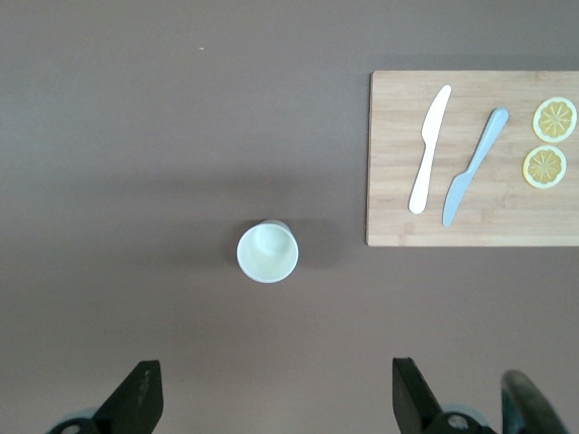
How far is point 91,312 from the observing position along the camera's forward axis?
1.978 feet

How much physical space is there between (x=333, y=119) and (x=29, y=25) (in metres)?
0.424

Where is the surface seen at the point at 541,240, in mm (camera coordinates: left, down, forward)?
(-364, 34, 549)

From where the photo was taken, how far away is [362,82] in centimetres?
53.0

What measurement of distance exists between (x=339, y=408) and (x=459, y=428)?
1.892 ft

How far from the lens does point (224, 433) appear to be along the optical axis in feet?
2.072

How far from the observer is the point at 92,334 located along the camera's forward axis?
1.998ft

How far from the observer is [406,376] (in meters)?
0.129

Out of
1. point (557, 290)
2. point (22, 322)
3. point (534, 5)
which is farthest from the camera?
point (22, 322)

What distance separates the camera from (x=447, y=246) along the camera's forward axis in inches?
22.18

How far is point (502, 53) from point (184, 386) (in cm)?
67.4

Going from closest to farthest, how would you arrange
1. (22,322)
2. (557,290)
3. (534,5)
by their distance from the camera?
(534,5), (557,290), (22,322)

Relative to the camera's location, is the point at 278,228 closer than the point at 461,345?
Yes

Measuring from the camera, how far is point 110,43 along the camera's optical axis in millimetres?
534

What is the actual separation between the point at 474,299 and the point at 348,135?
1.014ft

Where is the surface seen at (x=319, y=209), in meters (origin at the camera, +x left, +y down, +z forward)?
(-0.044, -0.011, 0.563)

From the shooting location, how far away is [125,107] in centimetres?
54.8

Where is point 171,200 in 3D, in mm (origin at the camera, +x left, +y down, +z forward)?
(168, -24, 568)

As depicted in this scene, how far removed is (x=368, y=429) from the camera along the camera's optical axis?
0.621 metres

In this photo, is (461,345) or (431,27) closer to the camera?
(431,27)

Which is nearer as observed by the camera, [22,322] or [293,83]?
[293,83]

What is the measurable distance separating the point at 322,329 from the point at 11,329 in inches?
18.91

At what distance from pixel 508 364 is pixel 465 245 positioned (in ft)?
0.694
